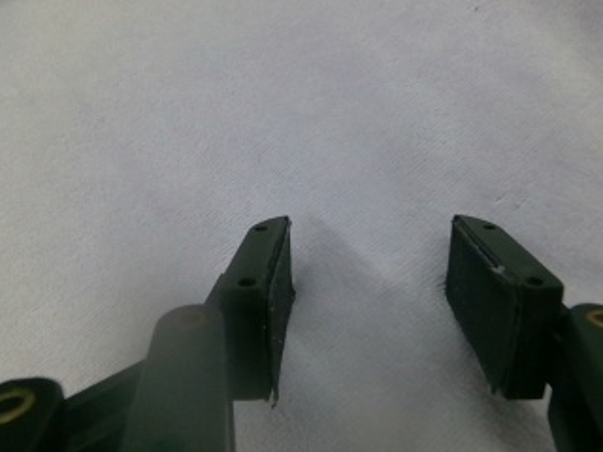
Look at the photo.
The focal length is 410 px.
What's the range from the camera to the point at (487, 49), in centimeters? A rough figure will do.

16 centimeters.

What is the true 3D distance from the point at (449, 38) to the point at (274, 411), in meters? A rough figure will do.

0.15 meters.

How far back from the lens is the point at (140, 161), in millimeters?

169 millimeters.

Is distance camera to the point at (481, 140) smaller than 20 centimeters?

Yes.

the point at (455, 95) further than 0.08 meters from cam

Yes.

